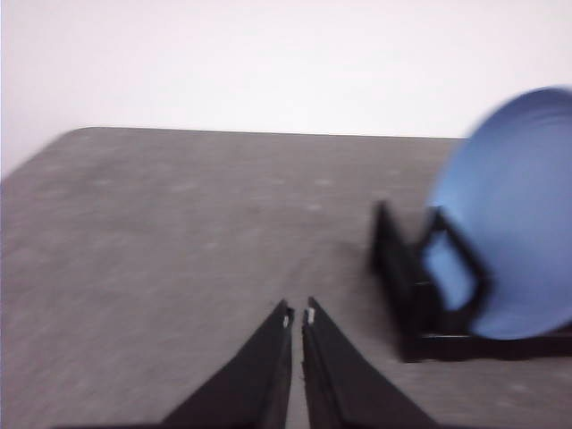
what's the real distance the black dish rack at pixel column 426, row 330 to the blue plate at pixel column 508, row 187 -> ~145 millimeters
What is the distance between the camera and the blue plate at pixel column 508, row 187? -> ~354 millimeters
